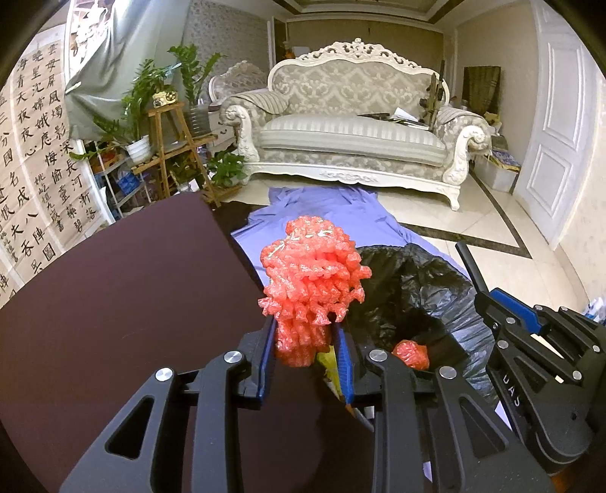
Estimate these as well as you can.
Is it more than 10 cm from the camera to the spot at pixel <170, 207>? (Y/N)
Y
